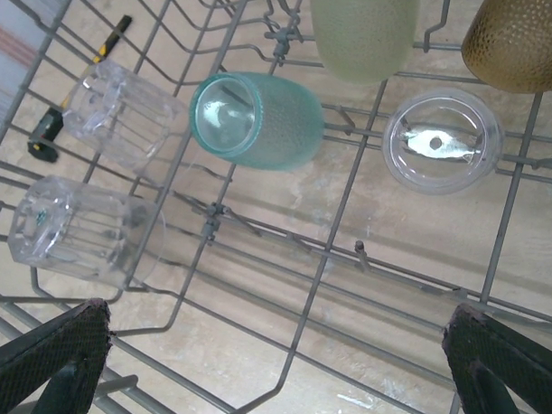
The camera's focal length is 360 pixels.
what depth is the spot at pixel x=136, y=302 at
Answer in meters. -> 0.361 meters
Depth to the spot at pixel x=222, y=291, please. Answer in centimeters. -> 33.4 centimeters
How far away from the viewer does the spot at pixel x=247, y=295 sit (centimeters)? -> 31.7 centimeters
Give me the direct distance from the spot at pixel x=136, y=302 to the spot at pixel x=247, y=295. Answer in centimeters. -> 12.6 centimeters
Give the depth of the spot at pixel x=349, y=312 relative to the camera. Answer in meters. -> 0.289 meters
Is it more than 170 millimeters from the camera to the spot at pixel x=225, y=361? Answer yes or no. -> Yes
